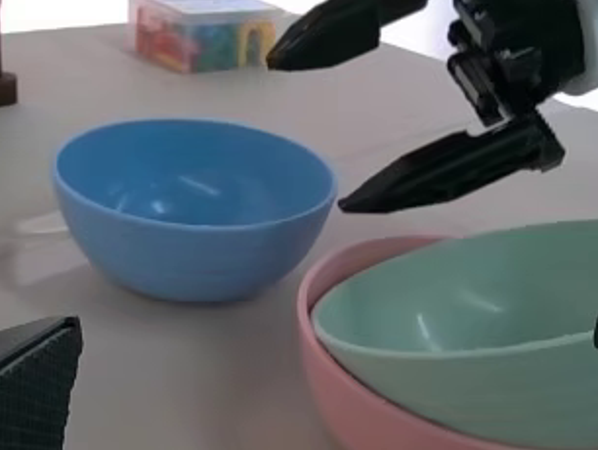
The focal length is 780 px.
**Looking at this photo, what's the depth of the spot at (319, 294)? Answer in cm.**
28.4

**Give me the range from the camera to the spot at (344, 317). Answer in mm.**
291

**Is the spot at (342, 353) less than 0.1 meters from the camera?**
No.

